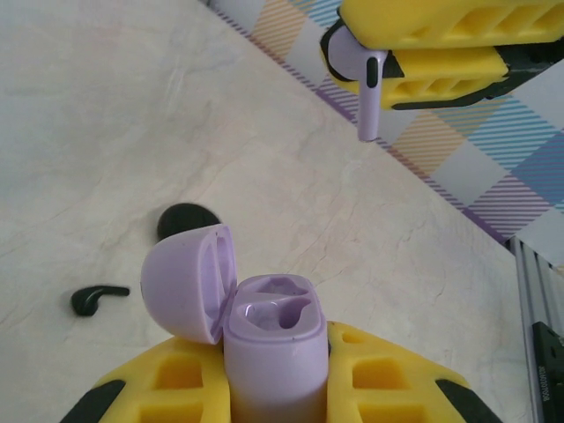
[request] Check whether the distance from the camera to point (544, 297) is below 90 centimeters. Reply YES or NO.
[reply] YES.
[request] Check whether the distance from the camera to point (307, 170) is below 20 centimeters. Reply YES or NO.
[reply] NO.
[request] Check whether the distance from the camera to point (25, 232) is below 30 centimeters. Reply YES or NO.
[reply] YES.
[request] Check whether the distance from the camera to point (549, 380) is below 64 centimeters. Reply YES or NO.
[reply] YES.
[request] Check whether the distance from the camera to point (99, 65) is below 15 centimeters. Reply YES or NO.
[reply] NO.
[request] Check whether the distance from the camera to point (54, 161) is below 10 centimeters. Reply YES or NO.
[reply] NO.
